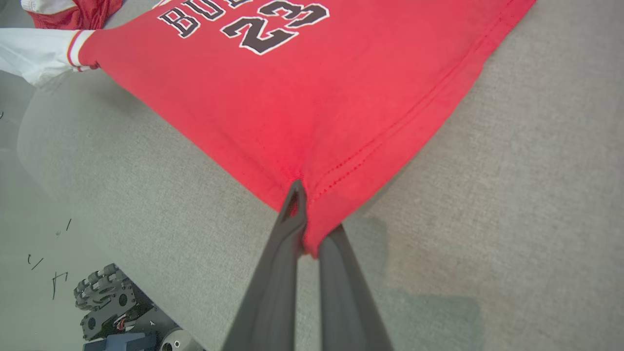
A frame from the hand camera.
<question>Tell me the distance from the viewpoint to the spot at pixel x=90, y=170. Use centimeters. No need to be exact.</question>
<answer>31 centimeters</answer>
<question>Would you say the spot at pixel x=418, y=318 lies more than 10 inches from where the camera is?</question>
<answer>no</answer>
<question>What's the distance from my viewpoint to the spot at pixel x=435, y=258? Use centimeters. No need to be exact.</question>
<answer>17 centimeters</answer>
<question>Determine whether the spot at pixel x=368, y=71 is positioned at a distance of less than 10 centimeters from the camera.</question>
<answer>no</answer>
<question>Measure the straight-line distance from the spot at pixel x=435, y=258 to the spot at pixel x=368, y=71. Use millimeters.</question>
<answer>150 millimeters</answer>
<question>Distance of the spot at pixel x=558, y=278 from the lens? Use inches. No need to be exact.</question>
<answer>6 inches</answer>
